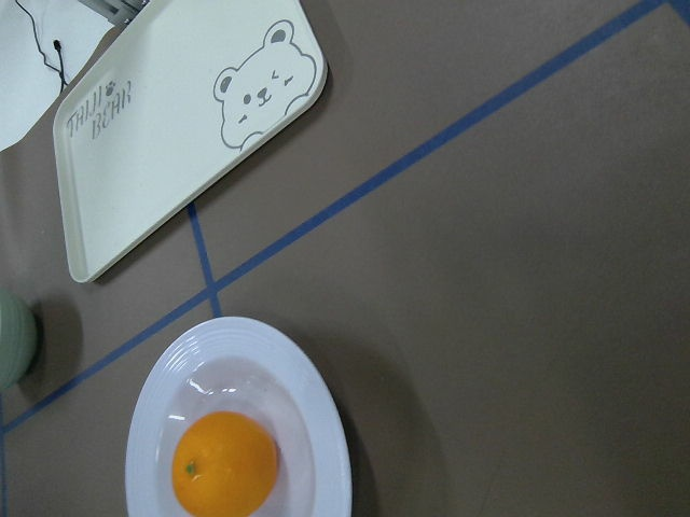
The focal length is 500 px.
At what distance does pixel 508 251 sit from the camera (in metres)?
0.306

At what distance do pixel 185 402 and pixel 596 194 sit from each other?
33.7 centimetres

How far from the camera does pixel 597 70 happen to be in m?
0.295

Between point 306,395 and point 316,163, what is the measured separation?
184mm

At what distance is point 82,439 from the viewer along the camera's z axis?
517 mm

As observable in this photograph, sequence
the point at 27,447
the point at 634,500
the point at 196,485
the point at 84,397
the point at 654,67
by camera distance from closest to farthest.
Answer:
the point at 634,500, the point at 654,67, the point at 196,485, the point at 84,397, the point at 27,447

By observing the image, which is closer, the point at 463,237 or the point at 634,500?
the point at 634,500

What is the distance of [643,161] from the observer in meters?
0.273

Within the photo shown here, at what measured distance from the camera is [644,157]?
0.896 ft

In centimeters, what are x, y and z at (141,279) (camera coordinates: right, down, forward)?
(-20.7, 2.3, 50.6)

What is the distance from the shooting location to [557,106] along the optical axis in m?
0.304

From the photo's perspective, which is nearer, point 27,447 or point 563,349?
point 563,349

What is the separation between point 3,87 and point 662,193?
1.278 m

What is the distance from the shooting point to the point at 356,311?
1.173ft

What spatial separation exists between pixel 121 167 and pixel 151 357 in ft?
0.734

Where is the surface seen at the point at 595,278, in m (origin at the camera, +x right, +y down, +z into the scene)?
(0.139, 0.012, 0.276)

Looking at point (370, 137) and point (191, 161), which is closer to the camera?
point (370, 137)

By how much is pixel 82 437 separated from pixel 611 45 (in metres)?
0.579

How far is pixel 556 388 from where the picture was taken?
277 millimetres

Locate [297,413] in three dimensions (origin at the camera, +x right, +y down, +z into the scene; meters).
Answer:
(-0.035, 0.112, 0.356)

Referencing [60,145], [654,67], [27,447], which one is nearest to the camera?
[654,67]

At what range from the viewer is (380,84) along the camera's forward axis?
38.2 centimetres

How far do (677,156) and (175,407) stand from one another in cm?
39.1
